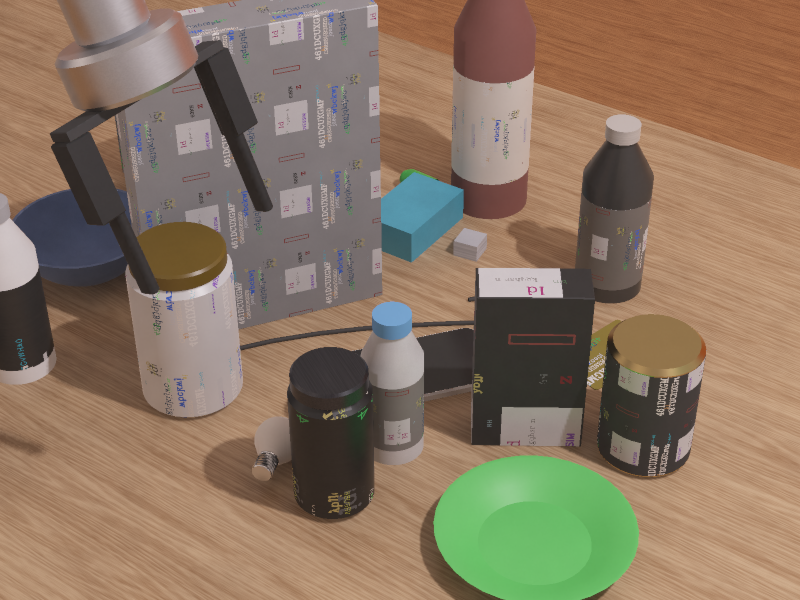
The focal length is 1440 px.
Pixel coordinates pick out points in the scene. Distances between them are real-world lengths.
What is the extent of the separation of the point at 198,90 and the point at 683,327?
0.42m

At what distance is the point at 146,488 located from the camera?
43.99 inches

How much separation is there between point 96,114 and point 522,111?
2.023 feet

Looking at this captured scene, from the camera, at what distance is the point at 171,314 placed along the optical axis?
1.11 m

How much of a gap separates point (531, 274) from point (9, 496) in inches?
17.17

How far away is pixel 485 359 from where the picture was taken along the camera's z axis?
1.10 m

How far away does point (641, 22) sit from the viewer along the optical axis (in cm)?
343.8

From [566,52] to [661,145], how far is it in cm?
184.6

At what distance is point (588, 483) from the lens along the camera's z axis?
109.5cm

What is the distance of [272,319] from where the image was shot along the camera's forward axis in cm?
128.2

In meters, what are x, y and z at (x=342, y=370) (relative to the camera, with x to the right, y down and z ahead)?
(-0.041, 0.051, 1.034)

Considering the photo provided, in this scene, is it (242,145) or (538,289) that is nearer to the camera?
(242,145)

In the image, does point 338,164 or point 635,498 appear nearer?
point 635,498

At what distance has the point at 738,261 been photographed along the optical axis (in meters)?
1.35

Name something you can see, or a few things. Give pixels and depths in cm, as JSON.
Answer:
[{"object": "box", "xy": [531, 355], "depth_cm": 109.6}, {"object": "bulb", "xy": [271, 447], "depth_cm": 111.2}]

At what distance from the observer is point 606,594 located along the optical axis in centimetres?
103.0

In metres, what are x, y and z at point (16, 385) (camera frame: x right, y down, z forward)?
(-0.324, 0.072, 1.216)

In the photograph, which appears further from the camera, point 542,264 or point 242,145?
point 542,264
